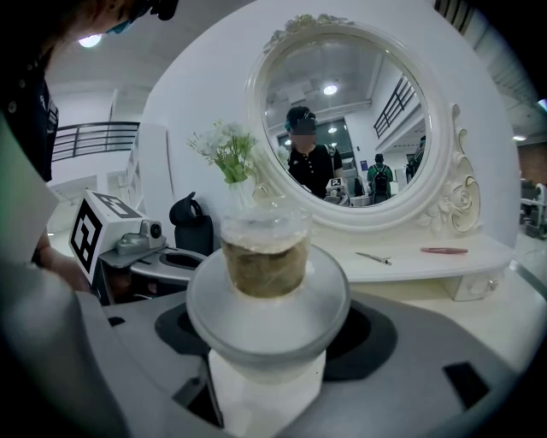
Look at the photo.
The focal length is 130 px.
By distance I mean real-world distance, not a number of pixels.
Distance (the spot at pixel (216, 223), the spot at pixel (326, 151)) - 595 mm
farther from viewpoint the spot at pixel (200, 251) vs the spot at pixel (275, 107) - the spot at pixel (200, 251)
distance from camera to the spot at pixel (379, 134) - 238 mm
